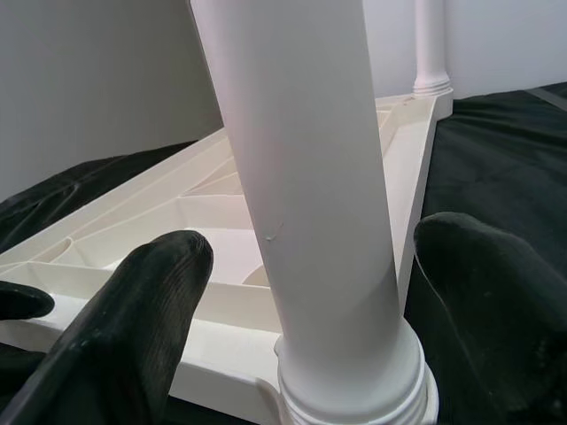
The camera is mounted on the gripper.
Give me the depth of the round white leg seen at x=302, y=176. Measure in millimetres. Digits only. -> 77
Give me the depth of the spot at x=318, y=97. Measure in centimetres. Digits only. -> 7.4
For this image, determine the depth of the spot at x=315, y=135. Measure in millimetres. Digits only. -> 75
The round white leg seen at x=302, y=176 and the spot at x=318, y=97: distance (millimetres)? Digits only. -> 16
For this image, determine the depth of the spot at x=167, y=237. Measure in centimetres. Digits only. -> 8.6
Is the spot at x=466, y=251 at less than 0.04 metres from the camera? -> no
